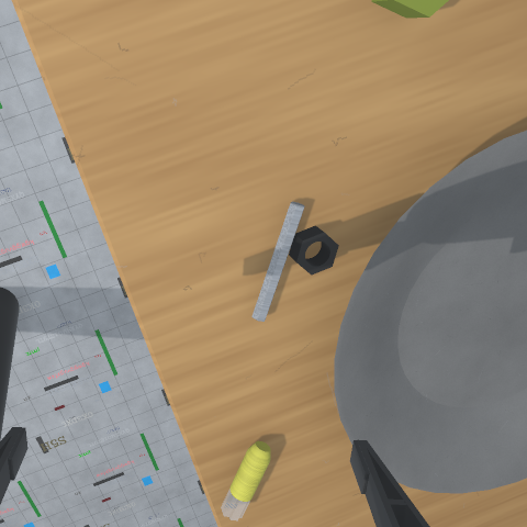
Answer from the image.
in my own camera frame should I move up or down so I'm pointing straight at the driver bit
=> Up
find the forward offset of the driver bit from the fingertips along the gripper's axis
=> ~103 millimeters
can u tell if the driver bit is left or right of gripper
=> Right
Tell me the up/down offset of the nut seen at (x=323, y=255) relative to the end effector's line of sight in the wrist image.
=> Up by 23 millimeters
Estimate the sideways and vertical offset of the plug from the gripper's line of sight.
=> Right by 30 millimeters; down by 106 millimeters
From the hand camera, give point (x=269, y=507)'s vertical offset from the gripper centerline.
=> Down by 143 millimeters
